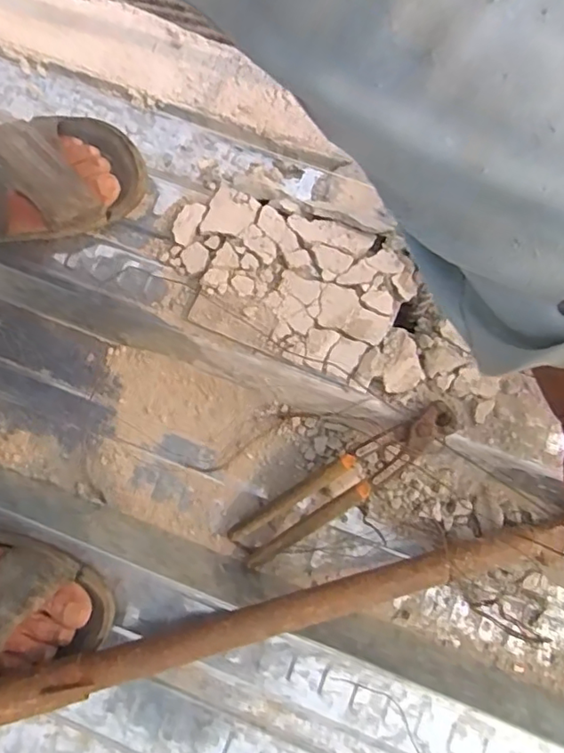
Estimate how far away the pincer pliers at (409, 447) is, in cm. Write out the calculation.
Edge pixels: (233, 541), (449, 407)
Real size across the view ~ 22.1 cm
Apparent size = sqrt((449 - 233)**2 + (541 - 407)**2) = 254 px
Focal length ~ 580 px
Distance from the camera = focal length * real size / apparent size = 580 * 22.1 / 254 = 50.5 cm
